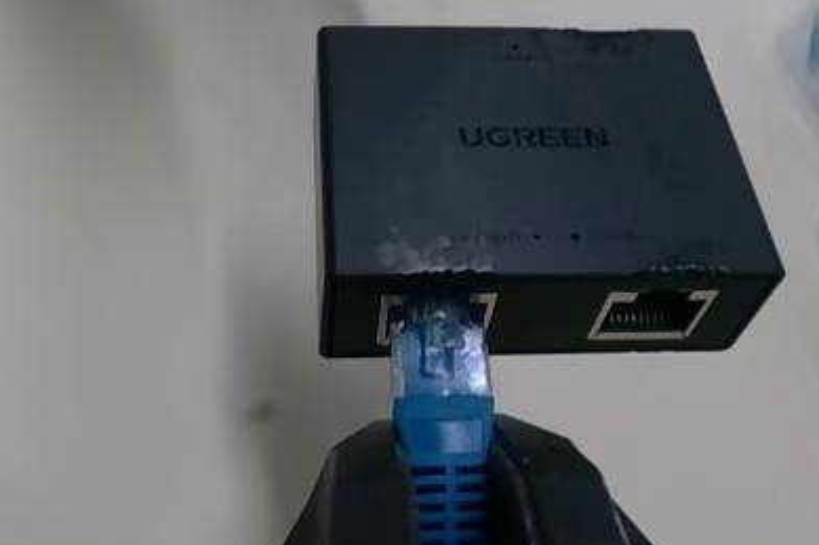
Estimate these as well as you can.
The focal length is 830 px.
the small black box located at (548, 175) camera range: 10.1 cm
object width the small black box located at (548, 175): 5.4 cm
